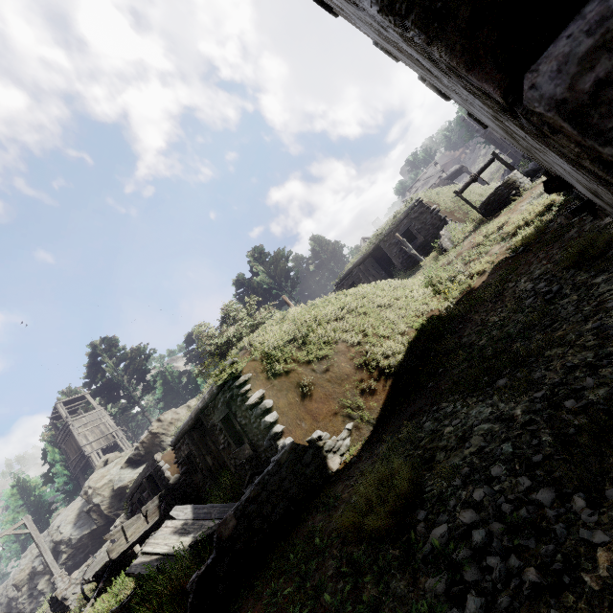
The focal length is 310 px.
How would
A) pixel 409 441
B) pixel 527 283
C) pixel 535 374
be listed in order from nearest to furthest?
1. pixel 535 374
2. pixel 409 441
3. pixel 527 283

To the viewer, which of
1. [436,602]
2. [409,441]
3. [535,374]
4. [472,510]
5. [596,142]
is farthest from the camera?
[409,441]

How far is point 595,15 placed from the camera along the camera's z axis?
2.17 ft

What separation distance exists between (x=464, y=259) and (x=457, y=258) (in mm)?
1563

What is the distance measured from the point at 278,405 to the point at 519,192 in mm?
12708

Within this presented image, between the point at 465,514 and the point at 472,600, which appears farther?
the point at 465,514

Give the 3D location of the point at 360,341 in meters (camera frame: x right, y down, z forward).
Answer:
(1.37, 0.88, 7.73)

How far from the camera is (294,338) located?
7.79m

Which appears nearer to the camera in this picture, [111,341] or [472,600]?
[472,600]

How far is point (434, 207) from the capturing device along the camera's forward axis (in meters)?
16.3

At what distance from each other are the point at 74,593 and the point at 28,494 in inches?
1493

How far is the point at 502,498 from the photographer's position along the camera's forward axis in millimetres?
2574

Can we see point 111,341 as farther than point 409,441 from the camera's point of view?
Yes

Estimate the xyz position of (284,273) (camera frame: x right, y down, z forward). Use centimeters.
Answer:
(-274, -421, 3903)

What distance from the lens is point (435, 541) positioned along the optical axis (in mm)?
2578

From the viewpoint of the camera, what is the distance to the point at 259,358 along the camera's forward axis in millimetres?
7137

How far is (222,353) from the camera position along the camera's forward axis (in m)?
21.7

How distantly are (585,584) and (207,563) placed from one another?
4506mm

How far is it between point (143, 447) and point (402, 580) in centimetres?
2417

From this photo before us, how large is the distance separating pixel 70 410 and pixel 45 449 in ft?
34.9

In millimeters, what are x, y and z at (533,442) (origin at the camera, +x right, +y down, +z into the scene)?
(2118, 1271, 2854)

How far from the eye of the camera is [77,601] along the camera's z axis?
1177cm

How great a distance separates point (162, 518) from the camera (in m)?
11.1
